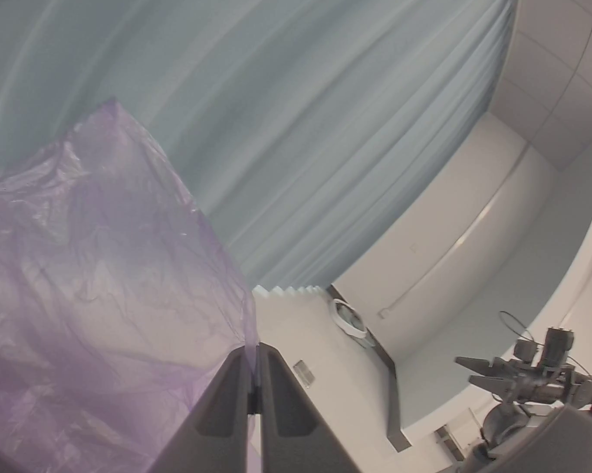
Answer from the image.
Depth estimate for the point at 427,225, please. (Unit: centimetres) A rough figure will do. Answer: approx. 197 centimetres
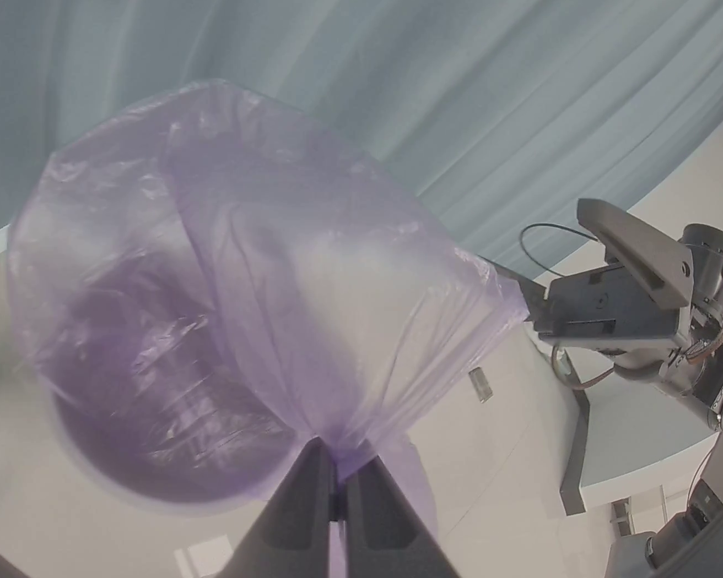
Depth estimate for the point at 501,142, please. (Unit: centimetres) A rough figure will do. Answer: approx. 60 centimetres
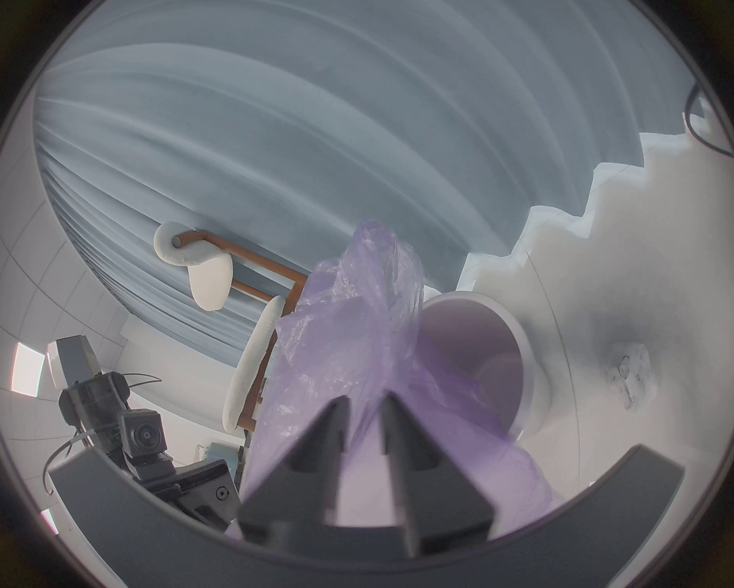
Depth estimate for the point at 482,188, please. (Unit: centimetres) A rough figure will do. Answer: approx. 32 centimetres
